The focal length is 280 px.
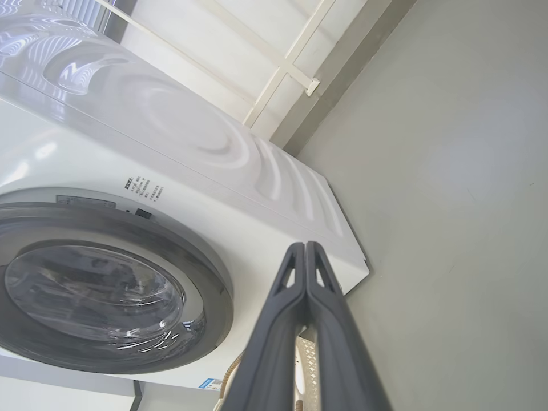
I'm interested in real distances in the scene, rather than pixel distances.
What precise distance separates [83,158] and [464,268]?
0.572 m

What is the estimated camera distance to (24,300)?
498 mm

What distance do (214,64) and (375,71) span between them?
0.576 meters

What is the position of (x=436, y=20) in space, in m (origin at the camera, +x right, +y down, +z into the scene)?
(0.470, -0.534, 0.742)

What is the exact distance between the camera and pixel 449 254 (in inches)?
17.47

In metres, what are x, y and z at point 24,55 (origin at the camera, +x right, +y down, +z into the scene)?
(-0.344, -0.207, 0.389)

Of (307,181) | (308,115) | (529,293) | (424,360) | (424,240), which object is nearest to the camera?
(529,293)

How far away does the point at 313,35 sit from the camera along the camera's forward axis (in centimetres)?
103.9

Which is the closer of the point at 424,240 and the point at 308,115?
the point at 424,240

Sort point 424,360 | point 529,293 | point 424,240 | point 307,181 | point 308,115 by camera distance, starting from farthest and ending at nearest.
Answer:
point 308,115 → point 307,181 → point 424,240 → point 424,360 → point 529,293

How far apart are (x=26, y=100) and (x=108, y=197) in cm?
14.5

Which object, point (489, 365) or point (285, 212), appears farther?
point (285, 212)

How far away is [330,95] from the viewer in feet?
3.282

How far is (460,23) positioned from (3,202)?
98.5 cm

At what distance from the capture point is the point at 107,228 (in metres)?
0.381

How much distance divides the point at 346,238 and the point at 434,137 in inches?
11.67

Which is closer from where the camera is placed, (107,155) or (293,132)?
(107,155)

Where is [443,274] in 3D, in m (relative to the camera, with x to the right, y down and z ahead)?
(0.286, 0.117, 0.439)

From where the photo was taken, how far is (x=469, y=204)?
449 mm

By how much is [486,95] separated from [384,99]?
12.73 inches

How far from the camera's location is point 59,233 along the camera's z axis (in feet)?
1.296

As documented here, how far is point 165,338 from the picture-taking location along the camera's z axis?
1.931ft

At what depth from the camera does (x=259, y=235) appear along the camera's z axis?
1.515 feet
